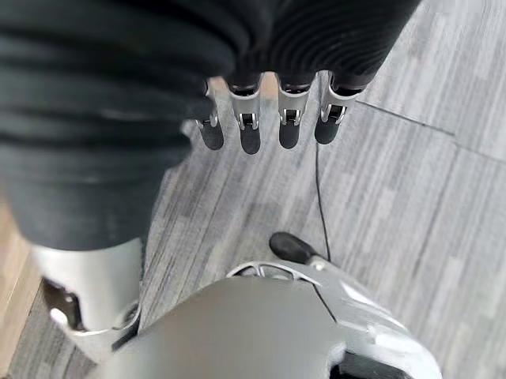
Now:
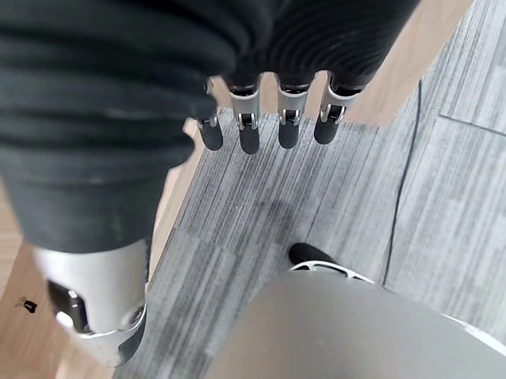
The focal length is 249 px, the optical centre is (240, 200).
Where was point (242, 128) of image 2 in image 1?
on the gripper
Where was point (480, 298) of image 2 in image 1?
[367, 263]
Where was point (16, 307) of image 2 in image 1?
out of view
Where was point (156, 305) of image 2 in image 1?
hidden
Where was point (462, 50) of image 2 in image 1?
hidden
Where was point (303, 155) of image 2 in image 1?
hidden
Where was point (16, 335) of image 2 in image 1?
out of view
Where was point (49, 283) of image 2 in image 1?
on the gripper
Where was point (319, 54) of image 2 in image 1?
on the gripper
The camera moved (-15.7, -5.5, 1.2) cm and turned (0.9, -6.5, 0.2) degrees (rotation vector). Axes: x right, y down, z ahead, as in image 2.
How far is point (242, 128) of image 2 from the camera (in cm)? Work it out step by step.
In image 1: it moves with the camera, so can't triangulate
Depth by eye: about 18.4 cm
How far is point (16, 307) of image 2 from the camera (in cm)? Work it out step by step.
In image 1: out of view, so can't triangulate
Depth by eye: about 64.1 cm
